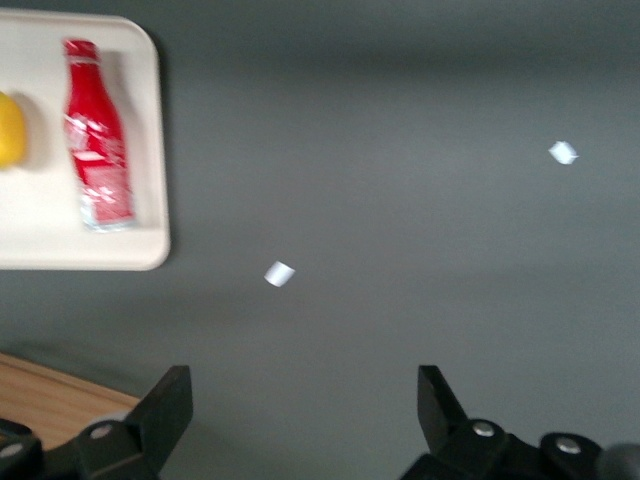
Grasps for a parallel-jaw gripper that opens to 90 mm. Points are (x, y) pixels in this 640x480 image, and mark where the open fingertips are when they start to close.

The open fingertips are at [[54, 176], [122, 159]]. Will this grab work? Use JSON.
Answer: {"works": false, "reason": "finger_hits_object"}

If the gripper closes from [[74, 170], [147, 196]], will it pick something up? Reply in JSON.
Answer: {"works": true}

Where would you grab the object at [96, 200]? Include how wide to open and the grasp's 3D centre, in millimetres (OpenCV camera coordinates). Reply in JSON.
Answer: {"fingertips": [[61, 130], [141, 124]], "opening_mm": 86, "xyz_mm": [-241, -122, 413]}

